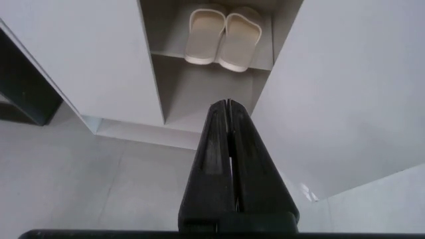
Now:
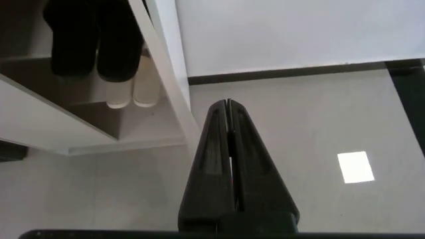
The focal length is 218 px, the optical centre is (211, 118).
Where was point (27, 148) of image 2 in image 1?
[55, 115]
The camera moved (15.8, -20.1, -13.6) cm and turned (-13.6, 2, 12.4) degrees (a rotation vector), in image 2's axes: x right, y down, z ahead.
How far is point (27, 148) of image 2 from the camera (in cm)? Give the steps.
Same point in image 1: (55, 115)
Lens distortion: small
With the camera's turn undone = (55, 115) rotated by (13.6, -2, -12.4) degrees = (38, 98)
Shift in y = 98 - 148 = -50 px
Pixels from centre = 98 - 118 = -20 px
Depth = (focal length * move down - pixels from centre * move ahead) / shift = (218 * (-20.1) - (-20) * (-13.6)) / (-50) = (-4381.8 - 272) / (-50) = -4653.8 / (-50) = 93.1 cm
